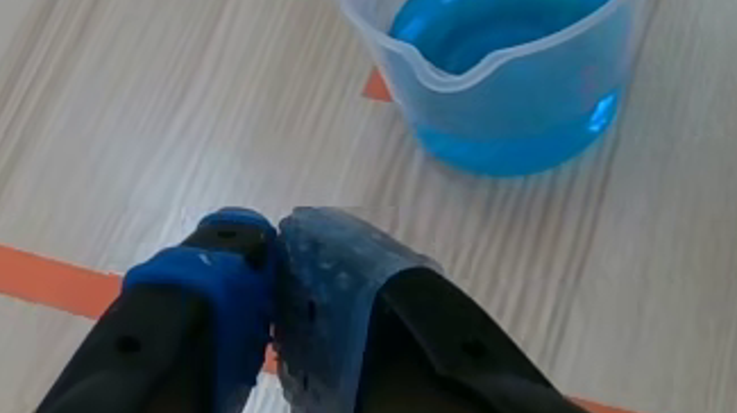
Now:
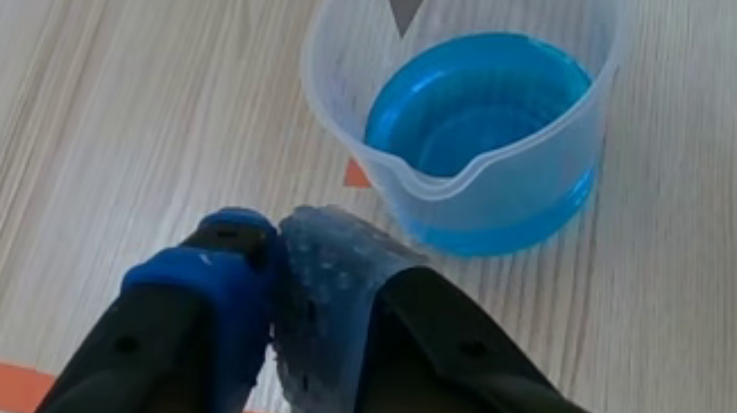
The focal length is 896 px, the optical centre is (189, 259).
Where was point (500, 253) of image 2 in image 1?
[511, 174]
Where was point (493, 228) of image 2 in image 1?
[506, 142]
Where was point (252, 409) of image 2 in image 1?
hidden
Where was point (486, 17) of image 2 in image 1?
out of view
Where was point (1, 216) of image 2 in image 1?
[15, 101]
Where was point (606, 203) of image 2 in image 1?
[627, 135]
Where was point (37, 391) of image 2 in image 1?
[31, 273]
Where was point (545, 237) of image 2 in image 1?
[559, 161]
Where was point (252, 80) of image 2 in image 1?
out of view
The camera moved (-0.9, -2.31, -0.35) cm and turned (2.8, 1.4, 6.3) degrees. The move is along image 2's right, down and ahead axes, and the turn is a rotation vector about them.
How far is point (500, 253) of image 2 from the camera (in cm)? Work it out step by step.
In image 1: (511, 174)
Lens distortion: small
With the camera's turn undone = (511, 174) rotated by (-2.8, -1.4, -6.3) degrees = (476, 185)
Shift in y = 185 - 253 = -68 px
Pixels from centre = 185 - 259 = -74 px
Depth = (focal length * move down - pixels from centre * move ahead) / shift = (896 * (-2.31) - (-74) * (-0.35)) / (-68) = (-2069.76 - 25.9) / (-68) = -2095.66 / (-68) = 30.8 cm
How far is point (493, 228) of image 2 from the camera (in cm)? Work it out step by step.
In image 1: (506, 142)
Lens distortion: small
With the camera's turn undone = (506, 142) rotated by (-2.8, -1.4, -6.3) degrees = (468, 155)
Shift in y = 155 - 228 = -73 px
Pixels from centre = 155 - 259 = -104 px
Depth = (focal length * move down - pixels from centre * move ahead) / shift = (896 * (-2.31) - (-104) * (-0.35)) / (-73) = (-2069.76 - 36.4) / (-73) = -2106.16 / (-73) = 28.9 cm
